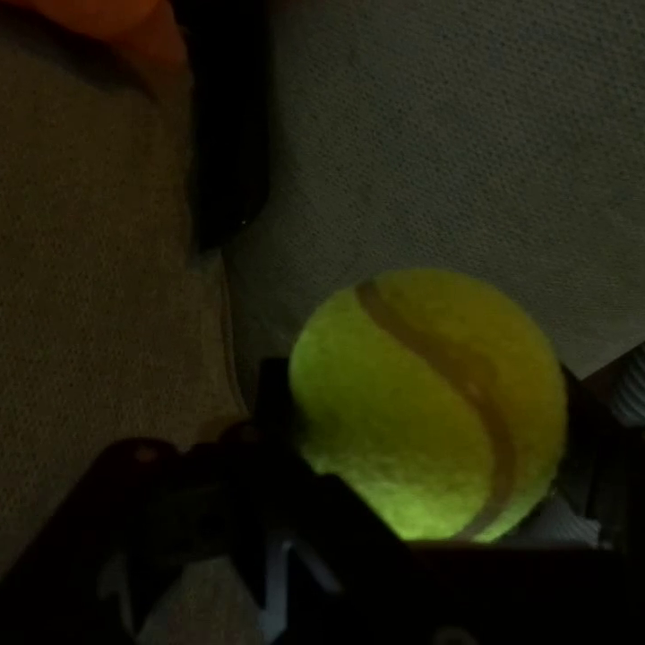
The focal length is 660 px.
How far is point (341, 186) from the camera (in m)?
0.321
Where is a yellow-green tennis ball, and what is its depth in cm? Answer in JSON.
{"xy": [427, 383], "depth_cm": 13.0}
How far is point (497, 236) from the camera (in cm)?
29.5
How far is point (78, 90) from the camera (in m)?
0.302
